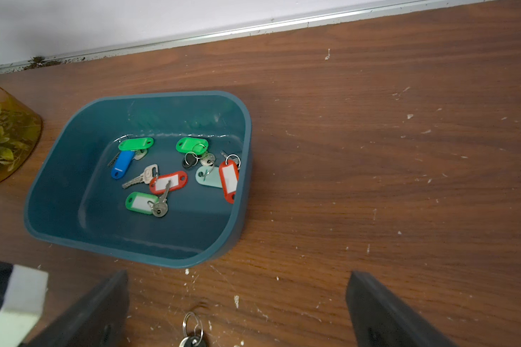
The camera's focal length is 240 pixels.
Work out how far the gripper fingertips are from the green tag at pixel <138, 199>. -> 23 cm
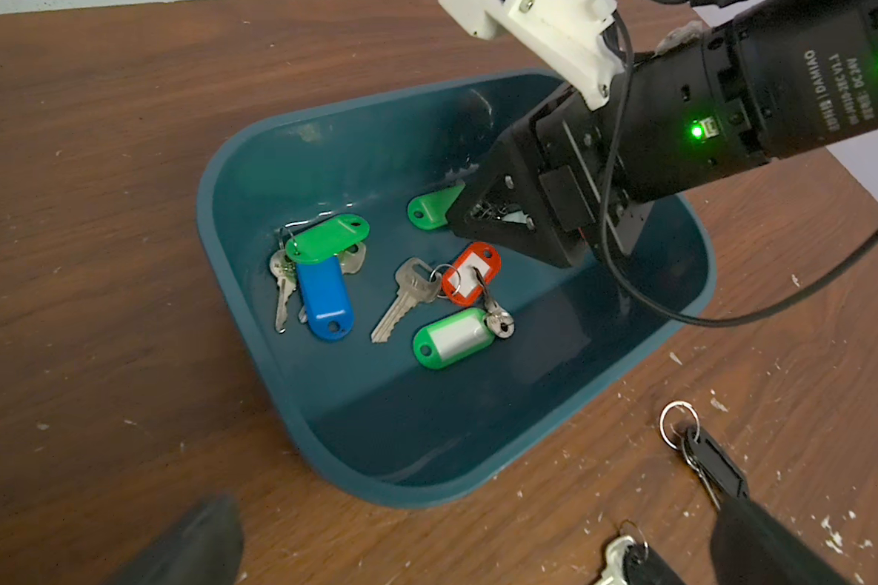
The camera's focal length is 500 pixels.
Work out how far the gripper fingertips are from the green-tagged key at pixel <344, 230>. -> 20 cm
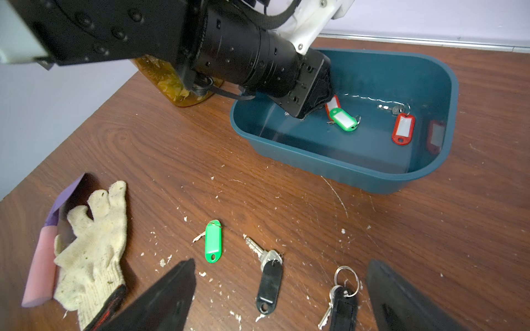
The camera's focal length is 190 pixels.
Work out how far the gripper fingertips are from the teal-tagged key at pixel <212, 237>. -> 18 cm
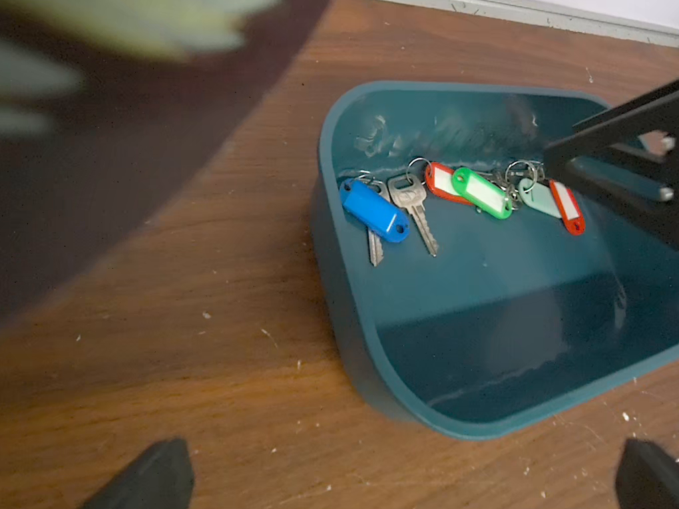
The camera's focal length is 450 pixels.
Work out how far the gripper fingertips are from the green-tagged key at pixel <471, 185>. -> 22 cm
